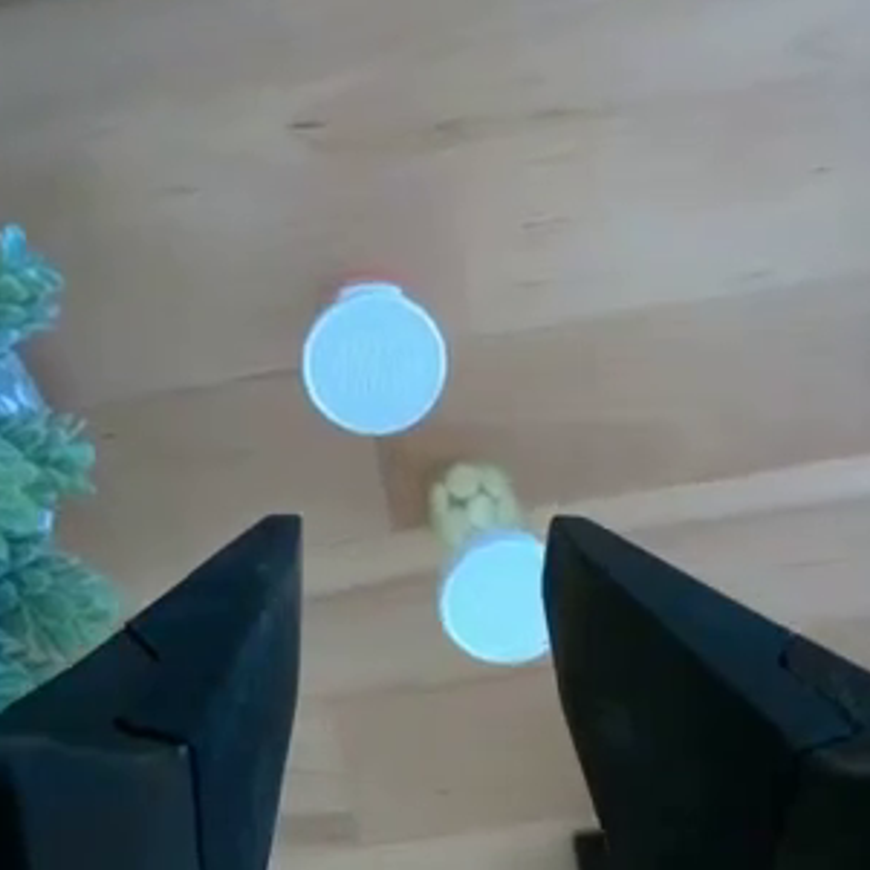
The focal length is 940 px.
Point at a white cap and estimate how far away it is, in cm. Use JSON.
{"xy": [374, 354], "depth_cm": 16.9}
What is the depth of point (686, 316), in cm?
22.9
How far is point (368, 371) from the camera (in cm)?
17.0
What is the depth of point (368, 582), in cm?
24.8
